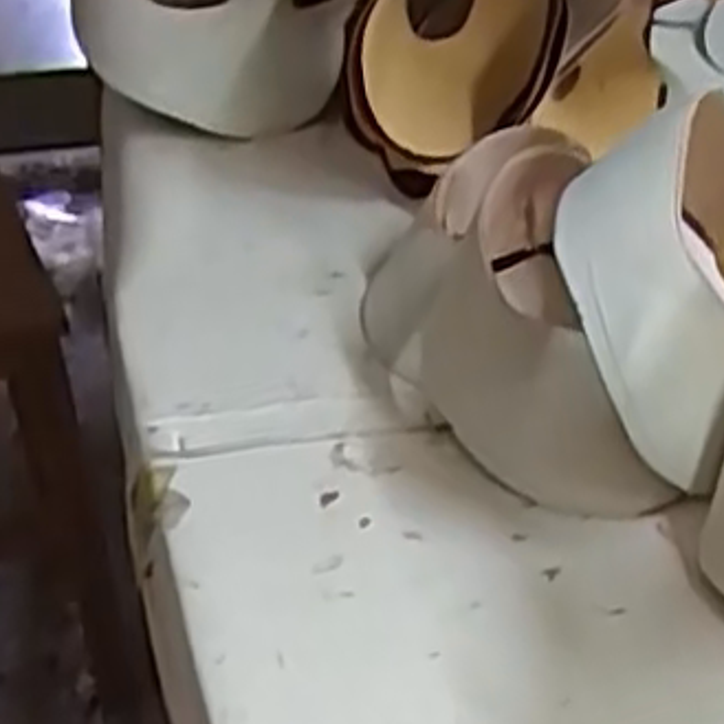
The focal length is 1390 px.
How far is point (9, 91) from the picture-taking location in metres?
2.261

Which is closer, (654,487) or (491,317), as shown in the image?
(654,487)

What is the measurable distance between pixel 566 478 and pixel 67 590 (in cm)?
108.7

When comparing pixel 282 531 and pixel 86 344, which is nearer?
pixel 282 531

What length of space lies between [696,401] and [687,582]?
7.2cm

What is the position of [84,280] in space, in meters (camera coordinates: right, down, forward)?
(-0.408, -0.121, 2.079)

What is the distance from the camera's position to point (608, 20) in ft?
2.704

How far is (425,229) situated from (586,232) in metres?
0.148

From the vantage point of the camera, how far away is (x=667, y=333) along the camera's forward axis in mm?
549

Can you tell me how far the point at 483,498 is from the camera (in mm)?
566

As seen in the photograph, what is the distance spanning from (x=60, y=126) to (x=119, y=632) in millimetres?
1040

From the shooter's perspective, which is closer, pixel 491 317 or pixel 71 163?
pixel 491 317

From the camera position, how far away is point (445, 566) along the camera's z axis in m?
0.538

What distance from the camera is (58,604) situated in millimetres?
1547

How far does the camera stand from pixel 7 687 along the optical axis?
4.849 ft

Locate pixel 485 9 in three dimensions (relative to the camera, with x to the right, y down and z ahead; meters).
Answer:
(0.074, -0.212, 0.823)

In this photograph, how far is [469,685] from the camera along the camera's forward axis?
487 millimetres

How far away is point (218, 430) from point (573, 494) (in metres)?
0.156

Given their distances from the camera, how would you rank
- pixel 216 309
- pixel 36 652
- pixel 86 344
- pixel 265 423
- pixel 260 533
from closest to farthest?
pixel 260 533 < pixel 265 423 < pixel 216 309 < pixel 36 652 < pixel 86 344

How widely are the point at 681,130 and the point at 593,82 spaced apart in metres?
0.320

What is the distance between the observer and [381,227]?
2.434 ft

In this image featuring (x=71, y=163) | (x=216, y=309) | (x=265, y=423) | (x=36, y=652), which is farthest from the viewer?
(x=71, y=163)

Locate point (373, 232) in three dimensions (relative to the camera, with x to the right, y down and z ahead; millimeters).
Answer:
(6, -69, 735)
